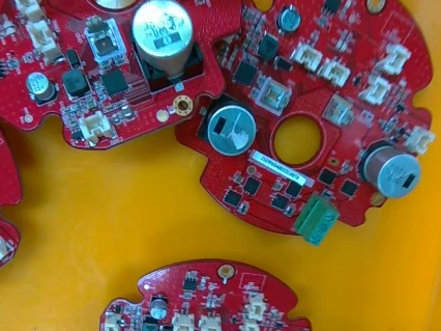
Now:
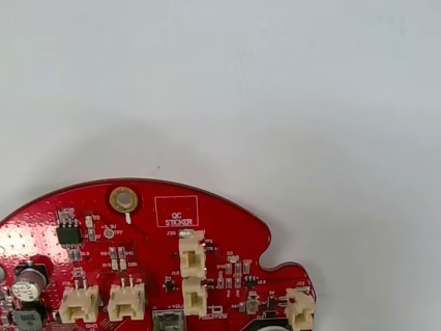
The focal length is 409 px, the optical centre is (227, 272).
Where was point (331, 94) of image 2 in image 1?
out of view
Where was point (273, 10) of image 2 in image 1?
out of view
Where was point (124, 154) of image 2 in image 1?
out of view
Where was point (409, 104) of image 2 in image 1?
out of view
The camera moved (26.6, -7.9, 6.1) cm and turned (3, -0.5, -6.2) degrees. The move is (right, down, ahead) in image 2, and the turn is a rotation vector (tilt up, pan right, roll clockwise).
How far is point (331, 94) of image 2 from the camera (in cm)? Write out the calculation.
In image 1: out of view, so can't triangulate
Estimated depth ~ 10.1 cm
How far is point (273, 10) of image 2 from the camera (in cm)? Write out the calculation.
In image 1: out of view, so can't triangulate
Estimated depth ~ 9.3 cm
